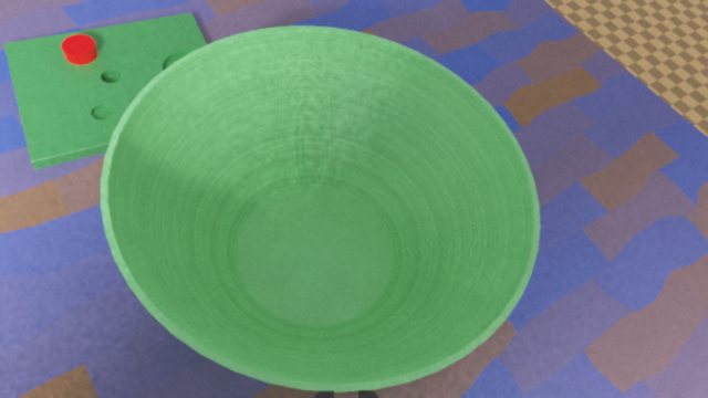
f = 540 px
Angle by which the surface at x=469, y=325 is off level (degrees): 66 deg
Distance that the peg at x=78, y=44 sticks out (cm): 1 cm
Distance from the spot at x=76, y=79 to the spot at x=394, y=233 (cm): 29 cm
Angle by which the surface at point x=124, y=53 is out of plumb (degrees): 90 deg
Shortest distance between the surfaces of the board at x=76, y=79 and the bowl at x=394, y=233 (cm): 6 cm
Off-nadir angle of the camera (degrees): 35 deg
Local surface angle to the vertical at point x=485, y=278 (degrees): 30 deg
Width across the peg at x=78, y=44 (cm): 3 cm
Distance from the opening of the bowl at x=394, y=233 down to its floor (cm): 10 cm
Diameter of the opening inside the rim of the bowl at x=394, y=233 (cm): 25 cm
